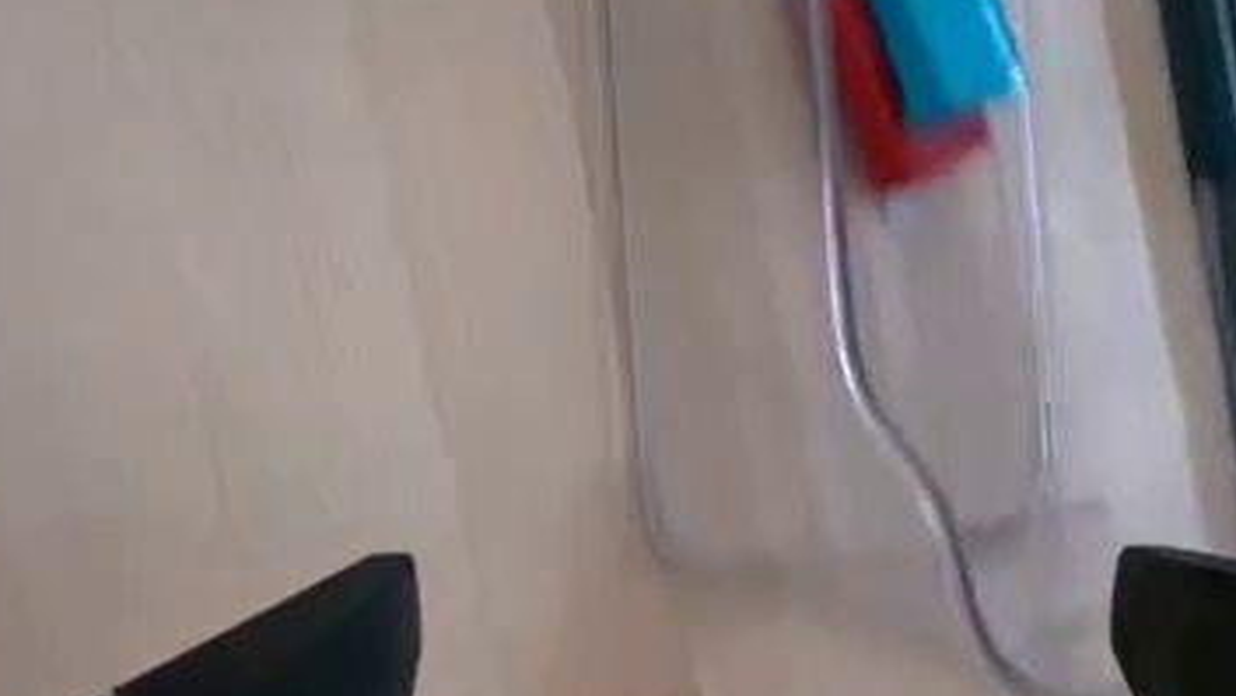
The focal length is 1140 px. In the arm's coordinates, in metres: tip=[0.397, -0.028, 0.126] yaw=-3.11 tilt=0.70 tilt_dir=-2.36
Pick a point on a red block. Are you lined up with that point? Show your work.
Red block: pixel (940, 148)
Going straight down, the gripper lands at: (353, 556)
Gap right in the picture ≈ 0.144 m
Gap up in the picture ≈ 0.104 m
Picture right, in the arm's axes = (cos(yaw), sin(yaw)) = (cos(-3.11), sin(-3.11)) = (-1.000, -0.032)
Picture up, in the arm's axes = (-sin(yaw), cos(yaw)) = (0.032, -1.000)
Move = gap right * picture right + gap up * picture up = 0.144 * (-1.000, -0.032) + 0.104 * (0.032, -1.000) = (-0.141, -0.109) m
Goal = tip + move = (0.397, -0.028) + (-0.141, -0.109) = (0.256, -0.137) m
Distance to move = sqrt((-0.141)^2 + (-0.109)^2) = 0.178 m
Lined up (within 0.02 m)? 0.178 >= 0.02, so no
